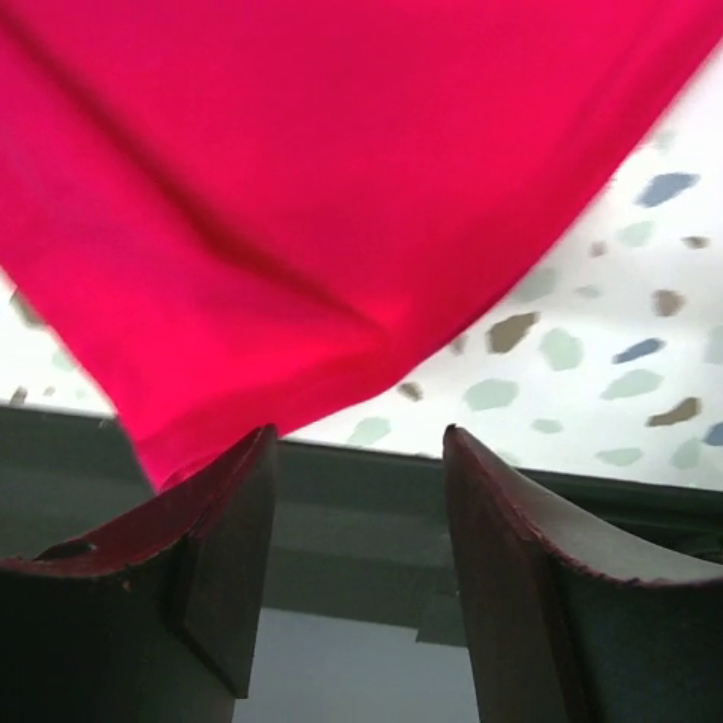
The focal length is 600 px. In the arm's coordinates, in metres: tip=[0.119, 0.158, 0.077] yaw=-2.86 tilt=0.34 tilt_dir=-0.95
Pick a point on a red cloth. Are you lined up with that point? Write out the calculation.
Red cloth: at (256, 202)
Where the gripper would land: (384, 318)
Error right in the image ≈ -0.040 m
Error up in the image ≈ 0.041 m
Image right, in the arm's axes = (cos(yaw), sin(yaw)) = (cos(-2.86), sin(-2.86)) = (-0.961, -0.278)
Image up, in the arm's axes = (-sin(yaw), cos(yaw)) = (0.278, -0.961)
Move = error right × image right + error up × image up = -0.040 × (-0.961, -0.278) + 0.041 × (0.278, -0.961) = (0.050, -0.028) m
Goal = tip + move = (0.119, 0.158) + (0.050, -0.028) = (0.169, 0.130) m
Length of the move = √(0.050² + (-0.028)²) = 0.057 m
Lined up (within 0.02 m)? 0.057 ≥ 0.02, so no
